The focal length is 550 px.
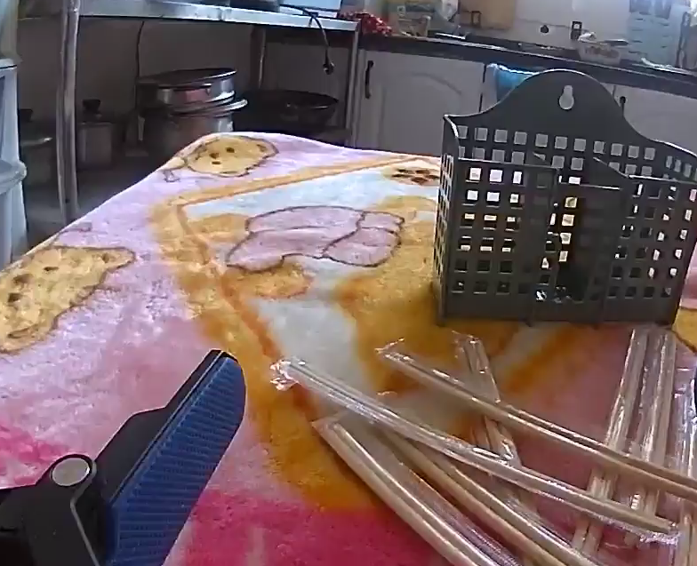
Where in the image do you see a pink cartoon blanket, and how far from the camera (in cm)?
(18, 445), 21.5 cm

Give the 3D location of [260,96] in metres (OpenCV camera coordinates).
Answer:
(-0.290, -0.571, 1.641)

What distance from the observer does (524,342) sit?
0.33 meters

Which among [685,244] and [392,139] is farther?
[392,139]

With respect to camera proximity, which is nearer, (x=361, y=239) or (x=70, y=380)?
(x=70, y=380)

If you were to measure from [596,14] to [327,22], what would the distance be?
3.829 ft

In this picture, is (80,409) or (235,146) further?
(235,146)

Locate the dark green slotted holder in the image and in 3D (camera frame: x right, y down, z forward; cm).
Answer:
(564, 214), at (14.0, -4.3, 33.4)

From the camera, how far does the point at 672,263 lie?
32.4cm

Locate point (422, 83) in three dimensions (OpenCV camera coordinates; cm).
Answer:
(22.7, -63.7, 166.7)

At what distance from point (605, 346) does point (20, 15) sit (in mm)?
882

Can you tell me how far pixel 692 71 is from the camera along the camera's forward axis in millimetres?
1540

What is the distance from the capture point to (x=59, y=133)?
0.73 meters

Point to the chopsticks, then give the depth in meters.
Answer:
(533,498), 0.204 meters

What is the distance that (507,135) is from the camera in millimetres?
362

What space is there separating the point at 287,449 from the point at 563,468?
0.401ft

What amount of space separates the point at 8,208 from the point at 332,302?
644mm

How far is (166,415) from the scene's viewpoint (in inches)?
3.73

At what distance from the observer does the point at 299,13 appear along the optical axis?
1.33 m

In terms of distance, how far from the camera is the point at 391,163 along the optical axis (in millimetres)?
735
